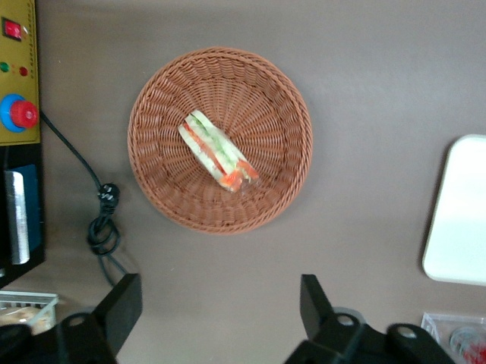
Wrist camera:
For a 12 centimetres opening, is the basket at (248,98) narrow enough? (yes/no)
No.
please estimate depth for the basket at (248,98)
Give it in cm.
49.3
